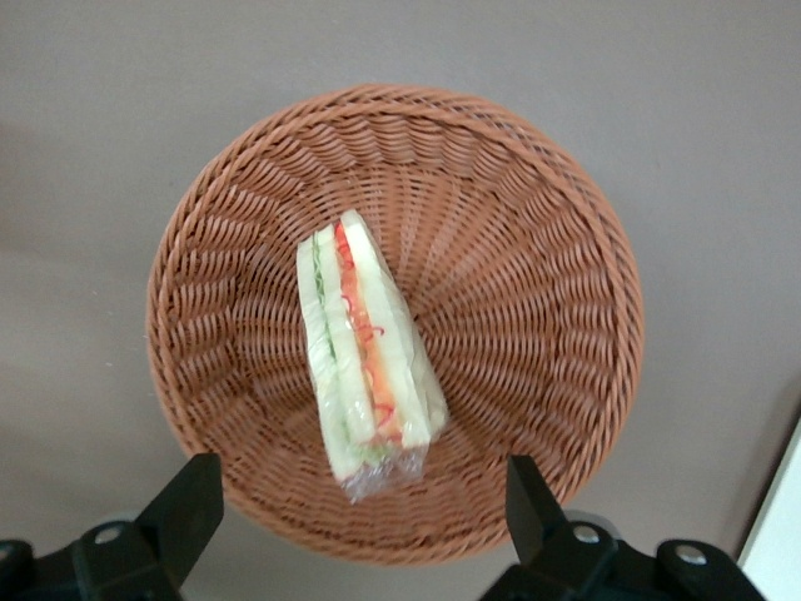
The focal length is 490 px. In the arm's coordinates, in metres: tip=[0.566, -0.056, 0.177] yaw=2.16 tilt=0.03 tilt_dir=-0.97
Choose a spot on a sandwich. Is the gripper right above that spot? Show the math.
Sandwich: at (367, 357)
Spot straight below the gripper: (381, 397)
Offset right in the image ≈ -0.007 m
Offset up in the image ≈ 0.015 m
Image right, in the arm's axes = (cos(yaw), sin(yaw)) = (cos(2.16), sin(2.16)) = (-0.556, 0.831)
Image up, in the arm's axes = (-sin(yaw), cos(yaw)) = (-0.831, -0.556)
Move = offset right × image right + offset up × image up = -0.007 × (-0.556, 0.831) + 0.015 × (-0.831, -0.556) = (-0.009, -0.014) m
Goal = tip + move = (0.566, -0.056) + (-0.009, -0.014) = (0.557, -0.070) m
Length of the move = √((-0.009)² + (-0.014)²) = 0.017 m
Lined up (within 0.02 m)? 0.017 < 0.02, so yes
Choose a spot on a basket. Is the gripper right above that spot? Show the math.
Basket: at (538, 251)
Spot straight below the gripper: (381, 397)
Offset right in the image ≈ 0.097 m
Offset up in the image ≈ 0.062 m
Image right, in the arm's axes = (cos(yaw), sin(yaw)) = (cos(2.16), sin(2.16)) = (-0.556, 0.831)
Image up, in the arm's axes = (-sin(yaw), cos(yaw)) = (-0.831, -0.556)
Move = offset right × image right + offset up × image up = 0.097 × (-0.556, 0.831) + 0.062 × (-0.831, -0.556) = (-0.105, 0.046) m
Goal = tip + move = (0.566, -0.056) + (-0.105, 0.046) = (0.461, -0.010) m
Length of the move = √((-0.105)² + 0.046²) = 0.115 m
Lined up (within 0.02 m)? 0.115 ≥ 0.02, so no
